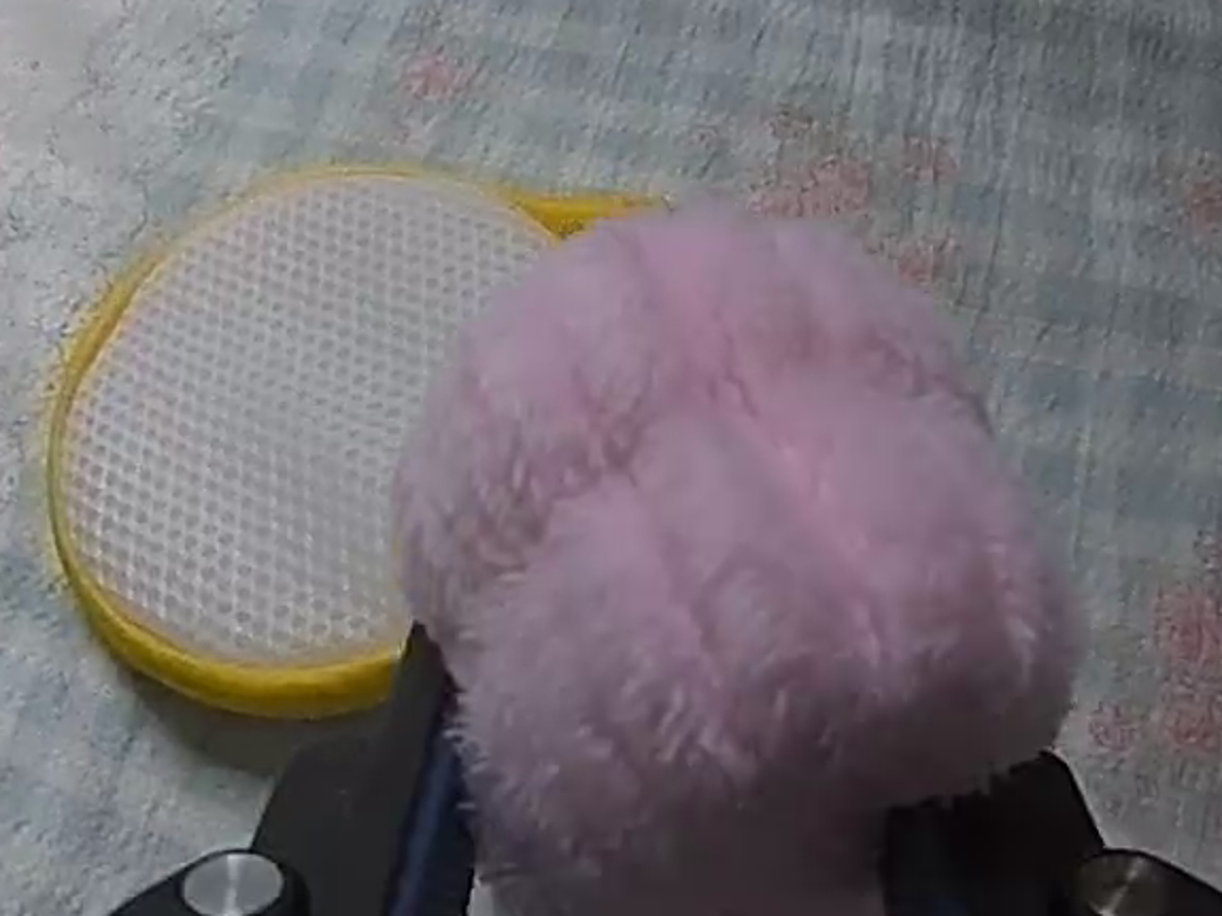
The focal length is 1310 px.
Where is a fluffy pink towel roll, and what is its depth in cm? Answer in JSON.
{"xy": [736, 579], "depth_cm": 8.8}
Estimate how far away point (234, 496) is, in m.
0.208
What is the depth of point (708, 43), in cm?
28.1
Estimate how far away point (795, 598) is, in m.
0.087
